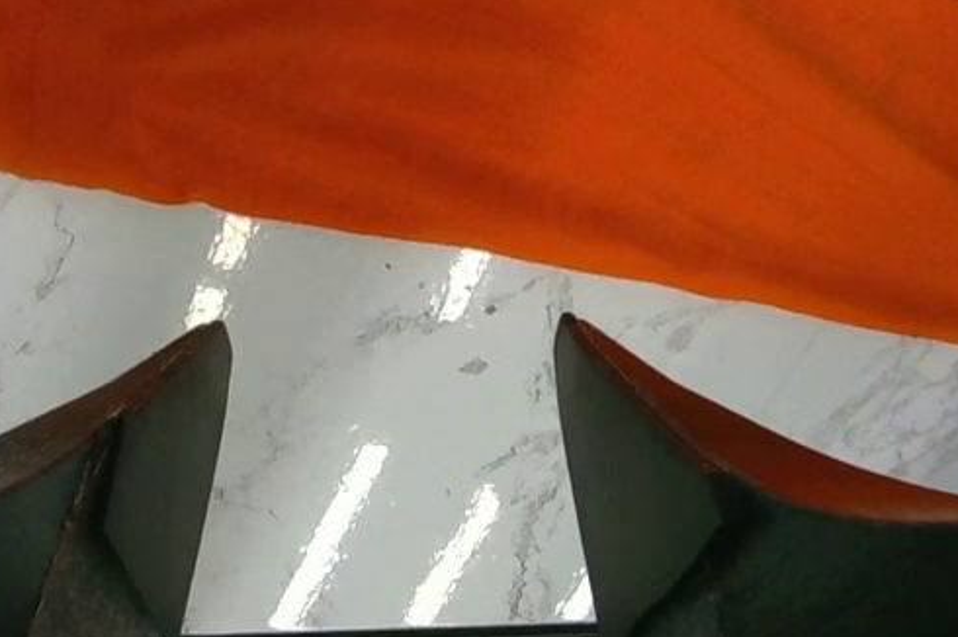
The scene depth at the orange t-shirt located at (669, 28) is 23 centimeters.
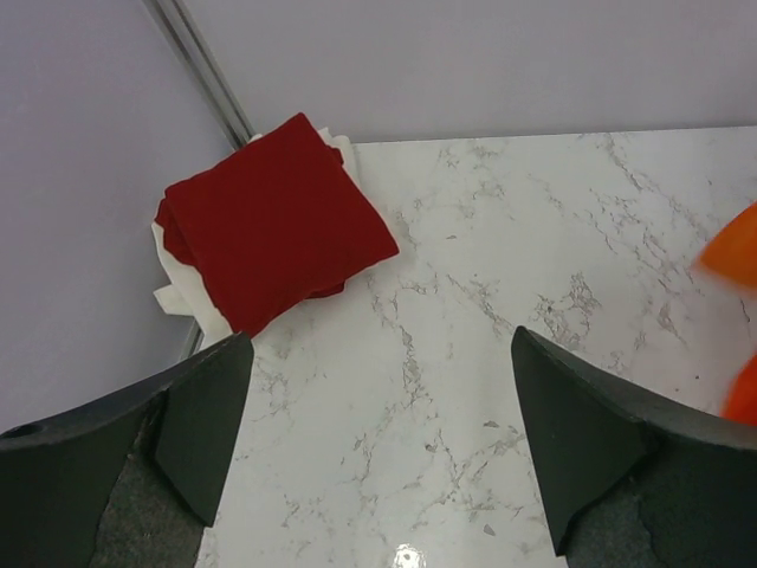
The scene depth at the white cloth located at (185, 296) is 50 centimeters.
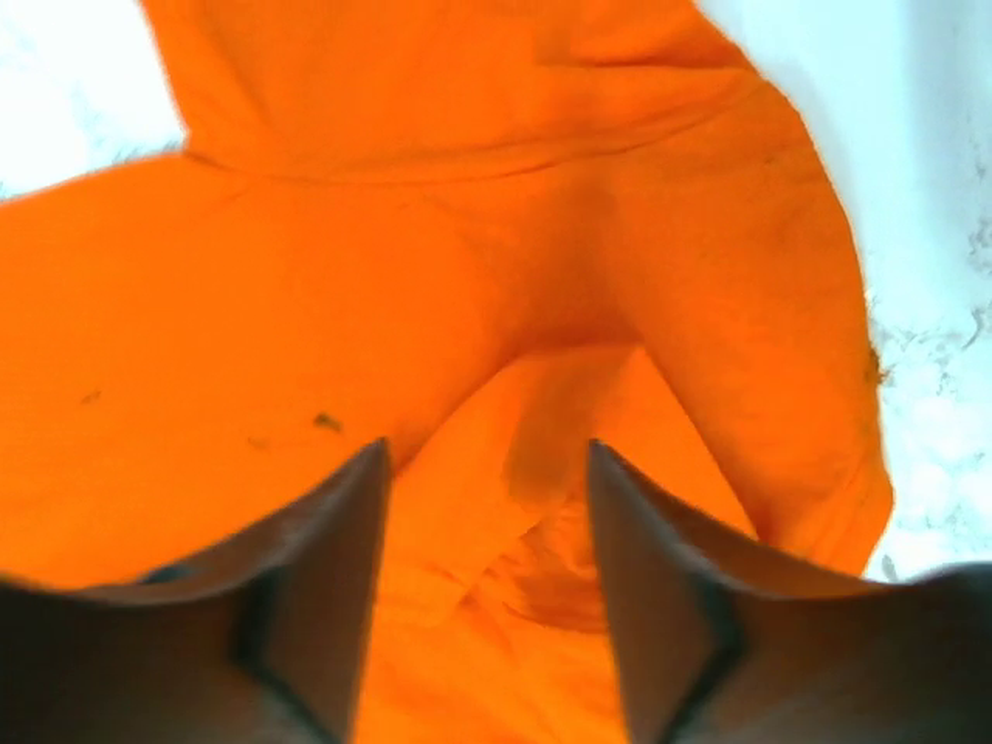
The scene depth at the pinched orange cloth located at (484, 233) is 22 centimeters.
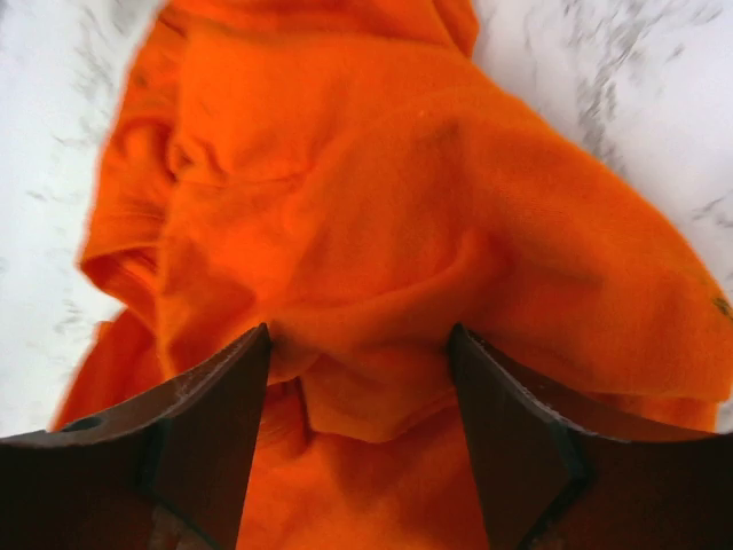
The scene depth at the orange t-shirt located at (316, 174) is 14 centimeters.
